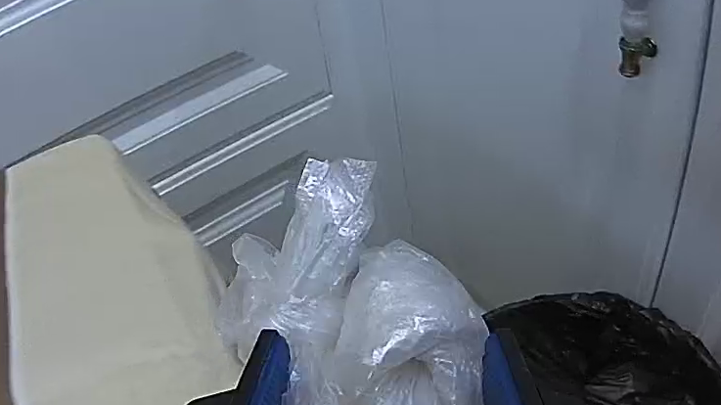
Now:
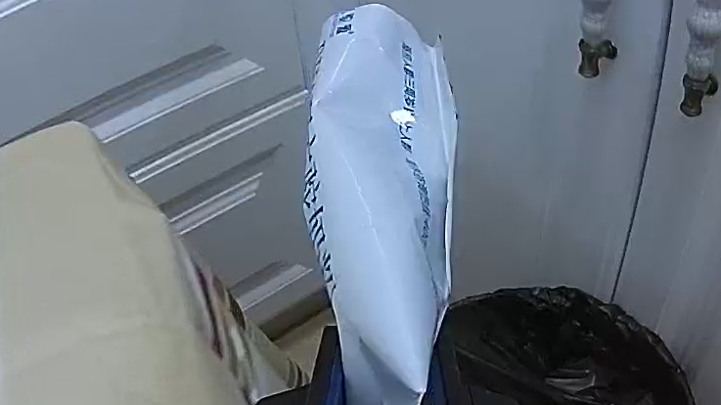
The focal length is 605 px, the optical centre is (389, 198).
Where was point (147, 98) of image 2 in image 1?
[168, 107]
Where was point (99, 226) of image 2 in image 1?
[124, 247]
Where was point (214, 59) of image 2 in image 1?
[237, 65]
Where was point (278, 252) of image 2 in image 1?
hidden
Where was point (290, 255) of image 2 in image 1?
hidden
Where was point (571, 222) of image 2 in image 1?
[610, 225]
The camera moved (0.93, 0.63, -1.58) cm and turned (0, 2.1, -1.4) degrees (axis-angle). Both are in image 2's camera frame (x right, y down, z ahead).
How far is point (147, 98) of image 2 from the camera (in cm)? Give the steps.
Same point in image 1: (168, 107)
Lens distortion: too large to triangulate
Depth by eye ≈ 57.5 cm
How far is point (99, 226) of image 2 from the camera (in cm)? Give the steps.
Same point in image 1: (124, 247)
Lens distortion: too large to triangulate
Depth by eye ≈ 27.8 cm
